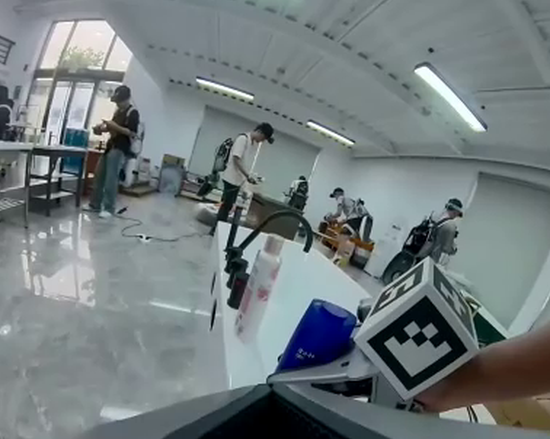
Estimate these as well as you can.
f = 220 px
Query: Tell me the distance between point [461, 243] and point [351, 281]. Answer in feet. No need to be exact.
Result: Approx. 11 feet
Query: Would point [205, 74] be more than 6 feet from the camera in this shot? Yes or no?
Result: Yes
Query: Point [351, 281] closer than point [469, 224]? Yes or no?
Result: Yes
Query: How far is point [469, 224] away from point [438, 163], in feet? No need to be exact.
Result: Approx. 5 feet
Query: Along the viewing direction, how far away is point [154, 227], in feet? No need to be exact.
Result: Approx. 9 feet
